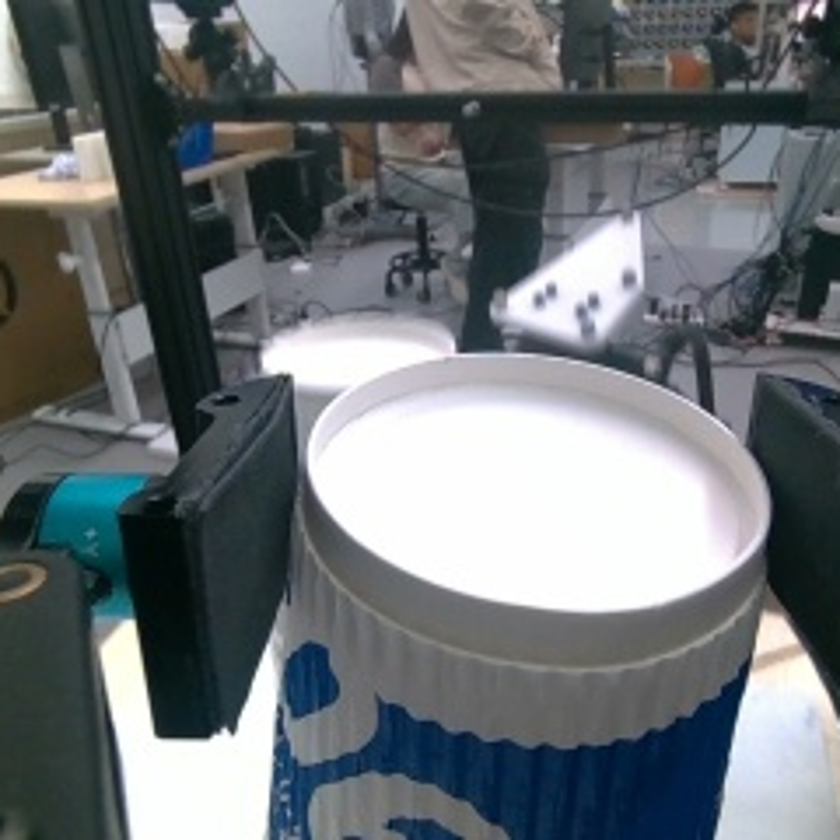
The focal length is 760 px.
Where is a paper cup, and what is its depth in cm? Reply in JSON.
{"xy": [512, 635], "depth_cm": 7.5}
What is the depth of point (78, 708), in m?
0.05
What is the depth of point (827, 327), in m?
2.66
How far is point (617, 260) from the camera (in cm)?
28.0
